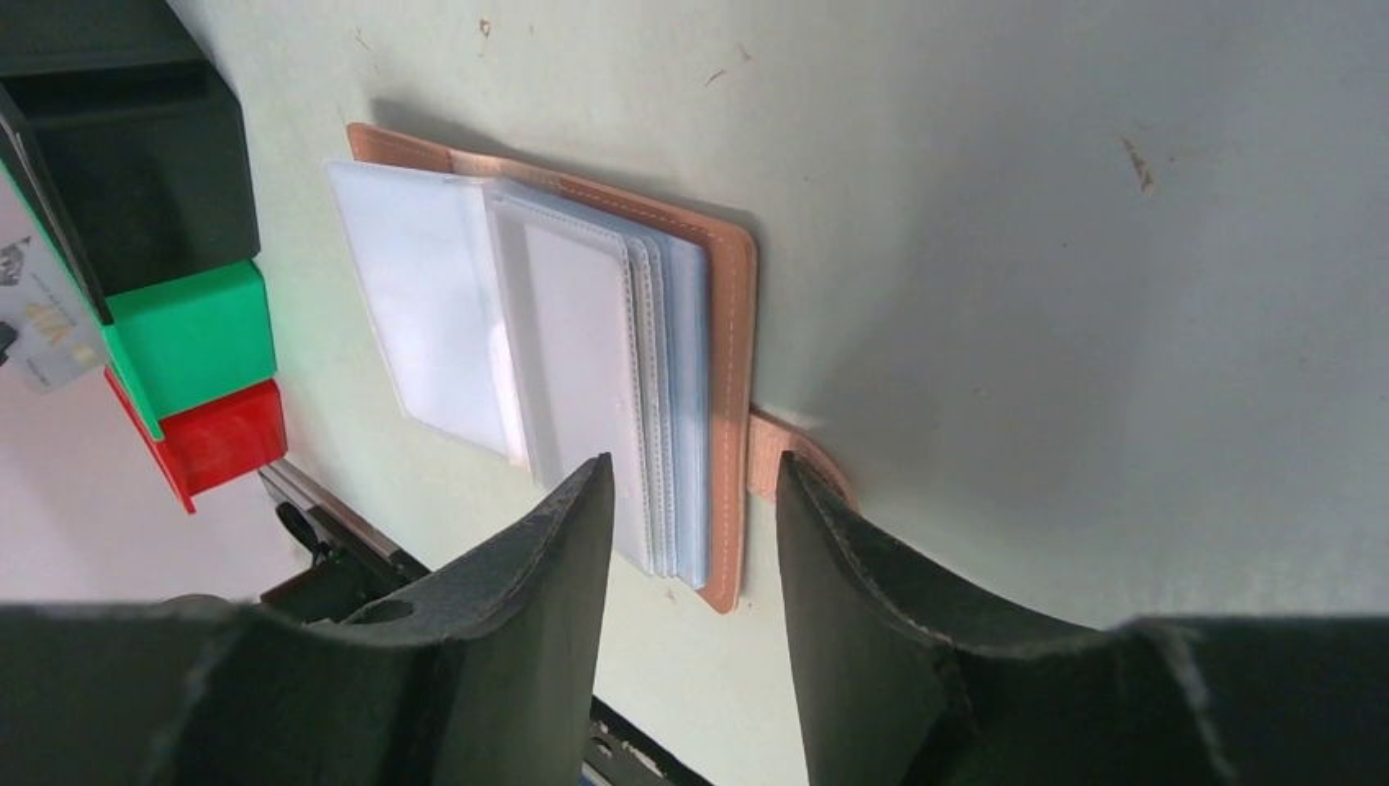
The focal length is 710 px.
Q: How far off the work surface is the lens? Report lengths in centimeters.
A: 10.1 centimetres
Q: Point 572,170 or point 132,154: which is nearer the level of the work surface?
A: Point 572,170
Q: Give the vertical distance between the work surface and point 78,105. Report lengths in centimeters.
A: 5.6 centimetres
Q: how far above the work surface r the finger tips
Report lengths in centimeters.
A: 1.7 centimetres
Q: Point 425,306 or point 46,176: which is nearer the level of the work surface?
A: Point 425,306
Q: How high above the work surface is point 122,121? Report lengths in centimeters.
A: 4.6 centimetres
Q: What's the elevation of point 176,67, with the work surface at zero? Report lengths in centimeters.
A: 1.7 centimetres
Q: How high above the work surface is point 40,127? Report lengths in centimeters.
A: 7.1 centimetres
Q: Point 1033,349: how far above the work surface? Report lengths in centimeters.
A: 0.0 centimetres
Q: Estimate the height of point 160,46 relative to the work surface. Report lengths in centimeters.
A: 1.7 centimetres
